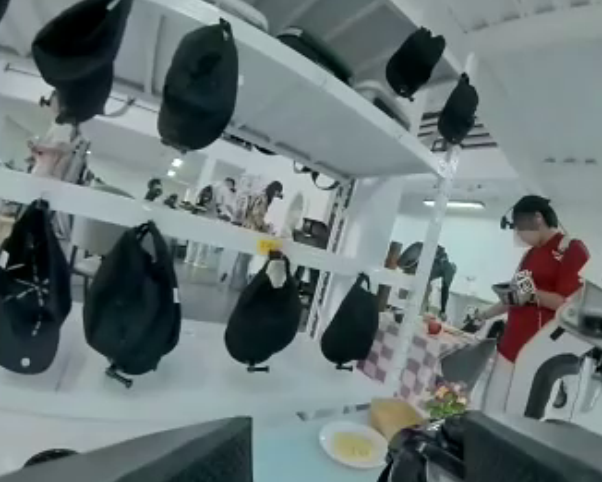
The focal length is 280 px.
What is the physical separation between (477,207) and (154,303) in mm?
4836

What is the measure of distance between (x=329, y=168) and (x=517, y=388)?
1.302 metres

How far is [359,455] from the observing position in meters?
0.437

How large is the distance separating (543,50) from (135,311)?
8.820ft

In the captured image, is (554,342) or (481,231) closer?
(554,342)

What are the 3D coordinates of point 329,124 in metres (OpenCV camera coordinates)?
(0.081, -0.369, 0.865)

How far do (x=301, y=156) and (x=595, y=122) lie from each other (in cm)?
273.3

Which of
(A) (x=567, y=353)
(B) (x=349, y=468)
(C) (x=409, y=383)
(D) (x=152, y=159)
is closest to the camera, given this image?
(A) (x=567, y=353)

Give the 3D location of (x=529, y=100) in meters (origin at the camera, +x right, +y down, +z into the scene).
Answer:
(1.985, -1.389, 1.932)

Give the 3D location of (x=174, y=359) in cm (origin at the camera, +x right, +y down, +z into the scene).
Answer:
(-37.3, 32.4, 74.3)

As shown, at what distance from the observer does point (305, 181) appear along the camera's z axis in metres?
4.112

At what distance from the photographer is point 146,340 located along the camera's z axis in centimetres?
44.6

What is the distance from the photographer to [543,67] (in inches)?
59.95

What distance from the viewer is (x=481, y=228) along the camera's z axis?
157.05 inches

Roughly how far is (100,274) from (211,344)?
0.580m

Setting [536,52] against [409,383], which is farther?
[536,52]

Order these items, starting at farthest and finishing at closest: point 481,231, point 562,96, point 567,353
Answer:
point 481,231 > point 562,96 > point 567,353

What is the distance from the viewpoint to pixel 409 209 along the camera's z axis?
4.524m

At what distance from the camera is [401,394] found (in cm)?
112.9

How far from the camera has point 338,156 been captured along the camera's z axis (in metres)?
1.145

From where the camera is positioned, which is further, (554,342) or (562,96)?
(562,96)

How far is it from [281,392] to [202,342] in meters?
0.372

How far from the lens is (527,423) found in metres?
0.048
